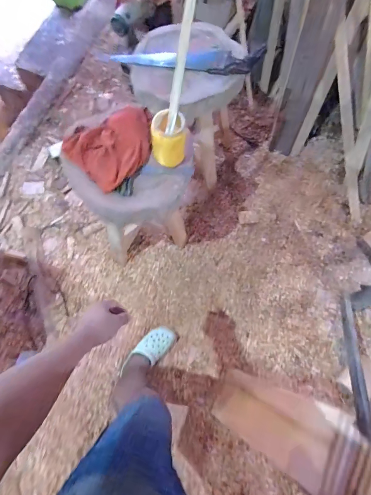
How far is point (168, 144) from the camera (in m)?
0.804
